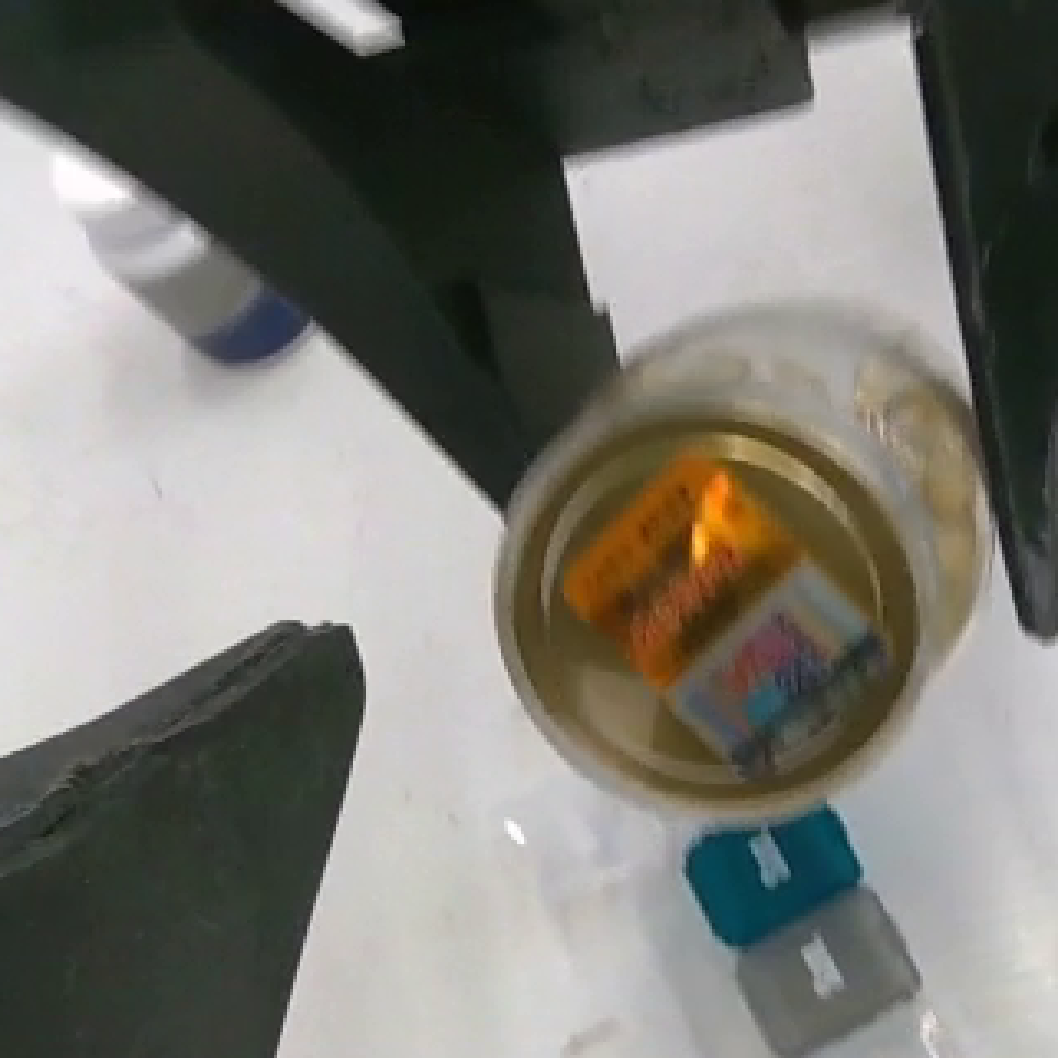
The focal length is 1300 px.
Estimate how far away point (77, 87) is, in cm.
10.5
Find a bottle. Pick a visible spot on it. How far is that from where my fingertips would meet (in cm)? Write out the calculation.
Where the fingertips would meet: at (724, 657), depth ≈ 14.9 cm
Bottle: at (169, 265), depth ≈ 38.1 cm
Forward = object depth − fingertip depth = 38.1 − 14.9 = 23.2 cm
Right of the fingertips ≈ -16.4 cm
Down from the fingertips ≈ -8.8 cm
Distance = √(forward² + right² + down²) = √(23.2² + (-16.4)² + (-8.8)²) = 29.7 cm
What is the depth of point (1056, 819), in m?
0.328
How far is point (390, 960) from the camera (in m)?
0.348
